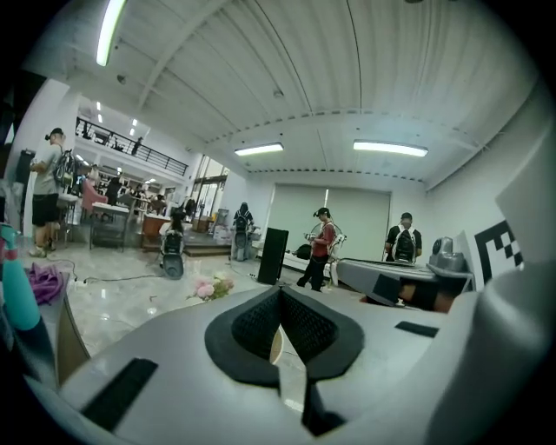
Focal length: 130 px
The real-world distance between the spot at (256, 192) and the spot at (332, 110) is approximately 3.37 metres.
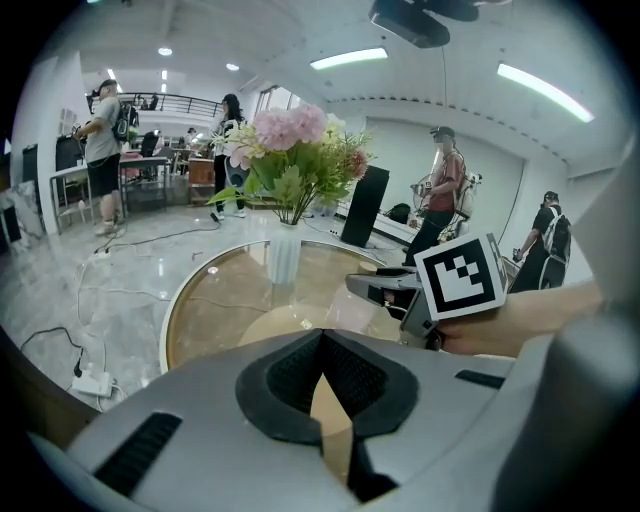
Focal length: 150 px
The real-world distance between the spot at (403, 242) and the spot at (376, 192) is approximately 1.57 metres.
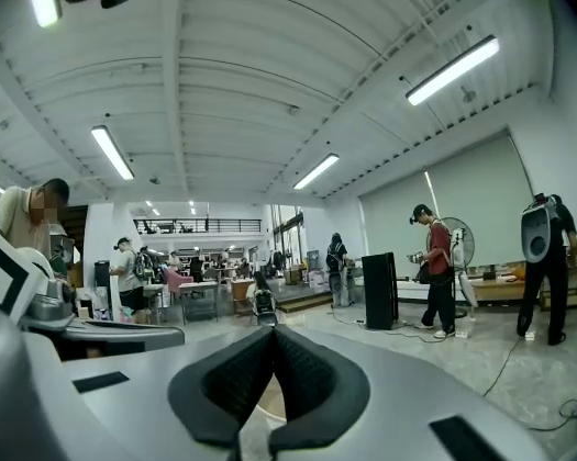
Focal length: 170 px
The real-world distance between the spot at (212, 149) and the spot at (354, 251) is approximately 3.83 metres.
